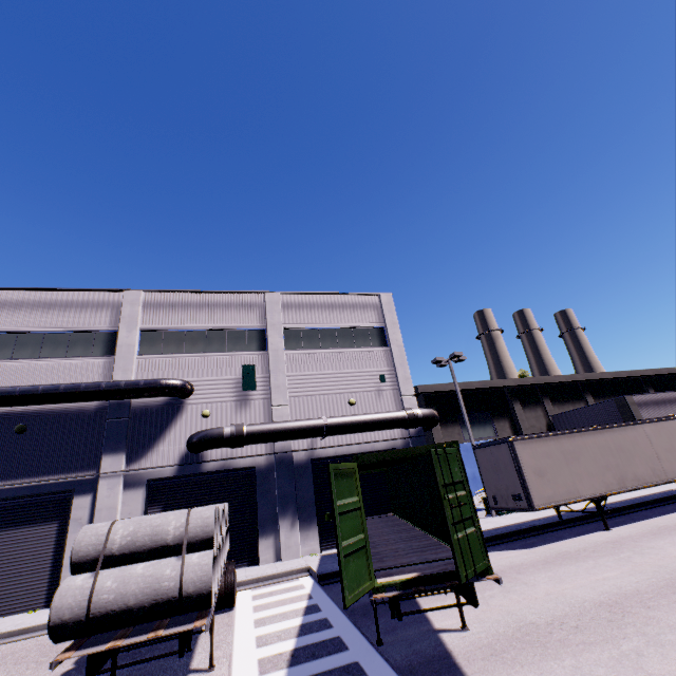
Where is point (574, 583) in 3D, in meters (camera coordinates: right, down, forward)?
(6.19, 6.44, 8.86)

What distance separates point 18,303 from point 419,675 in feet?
77.0

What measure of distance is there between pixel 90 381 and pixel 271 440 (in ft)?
32.3

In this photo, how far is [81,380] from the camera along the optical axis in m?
17.3

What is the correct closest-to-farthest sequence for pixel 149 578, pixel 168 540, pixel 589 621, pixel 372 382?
1. pixel 149 578
2. pixel 168 540
3. pixel 589 621
4. pixel 372 382

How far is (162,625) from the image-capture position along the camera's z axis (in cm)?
562

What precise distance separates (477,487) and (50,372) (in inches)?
1294

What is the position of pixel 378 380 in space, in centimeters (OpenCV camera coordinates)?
(258, 271, 2144)

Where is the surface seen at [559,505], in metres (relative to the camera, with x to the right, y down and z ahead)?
(8.80, 6.66, 13.45)

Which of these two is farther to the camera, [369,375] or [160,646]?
[369,375]

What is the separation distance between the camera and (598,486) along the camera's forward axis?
14281 mm

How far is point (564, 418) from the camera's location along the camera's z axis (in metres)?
34.0

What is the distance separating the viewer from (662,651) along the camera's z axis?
5.52 metres

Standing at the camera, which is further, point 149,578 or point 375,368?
point 375,368

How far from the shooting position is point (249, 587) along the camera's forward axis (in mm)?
13117

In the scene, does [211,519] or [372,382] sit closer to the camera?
[211,519]

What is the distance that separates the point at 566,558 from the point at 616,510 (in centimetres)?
853

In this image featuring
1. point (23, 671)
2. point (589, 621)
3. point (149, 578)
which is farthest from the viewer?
point (23, 671)

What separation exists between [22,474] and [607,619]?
21.2 meters

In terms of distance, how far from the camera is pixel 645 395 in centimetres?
2948

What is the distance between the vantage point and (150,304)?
19844 millimetres

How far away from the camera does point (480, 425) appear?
1330 inches

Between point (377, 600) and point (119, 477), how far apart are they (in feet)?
42.2
